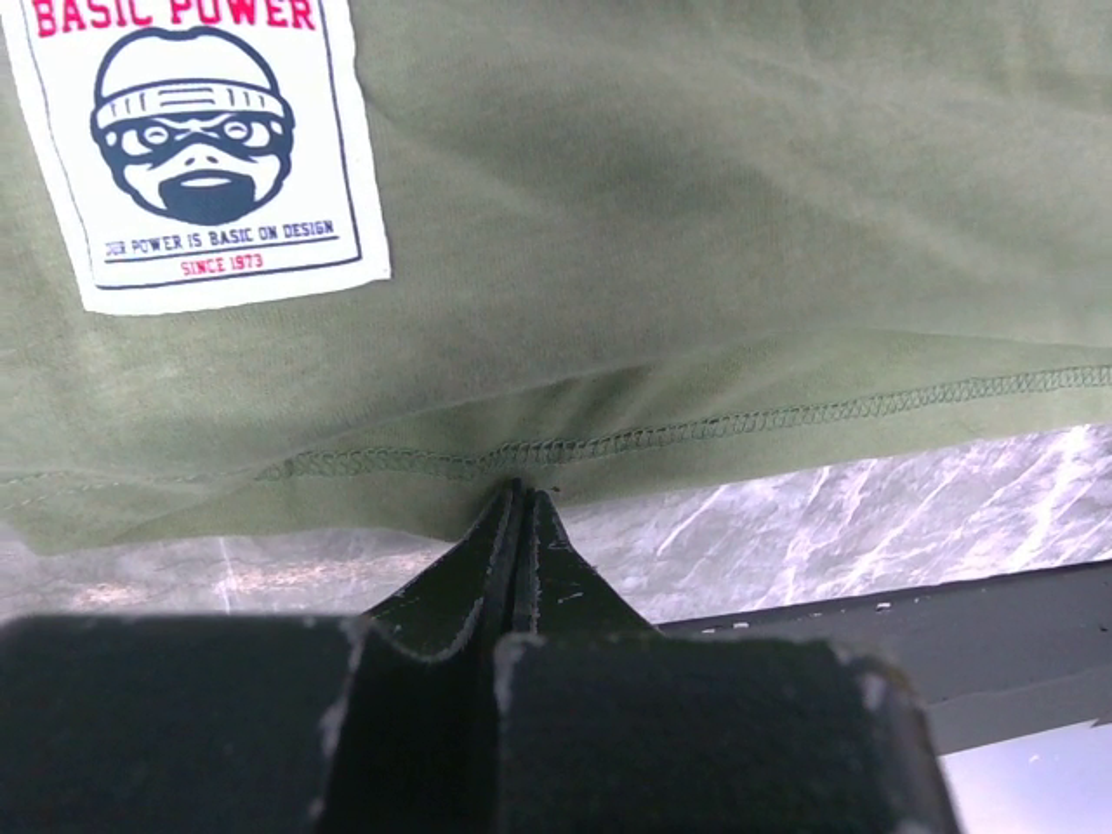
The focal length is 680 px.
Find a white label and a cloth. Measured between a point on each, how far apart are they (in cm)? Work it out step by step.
White label: at (198, 125), depth ≈ 9.3 cm
Cloth: at (713, 242), depth ≈ 12.4 cm
Gap in the image plane ≈ 7.8 cm
Depth gap = 12.4 - 9.3 = 3.1 cm
Total distance = √(gap in the image plane² + depth gap²) = √(7.8² + 3.1²) = 8.4 cm
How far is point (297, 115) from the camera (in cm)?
9.6
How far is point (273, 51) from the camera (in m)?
0.091
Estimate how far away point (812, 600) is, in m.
0.209
